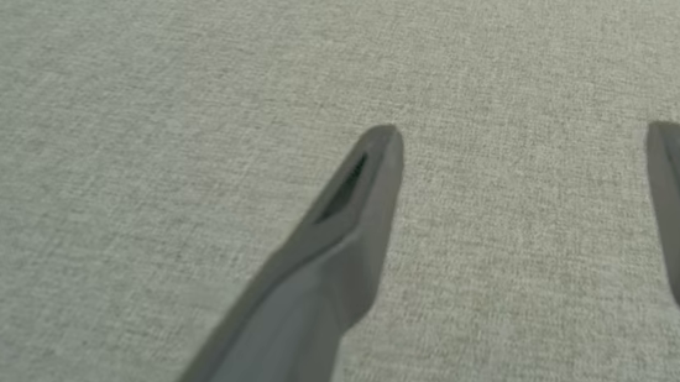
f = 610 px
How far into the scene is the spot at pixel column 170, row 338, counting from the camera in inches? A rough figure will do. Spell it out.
Seven inches.
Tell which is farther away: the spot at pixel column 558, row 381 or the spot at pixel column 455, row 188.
The spot at pixel column 455, row 188.
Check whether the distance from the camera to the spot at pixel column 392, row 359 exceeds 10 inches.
No.
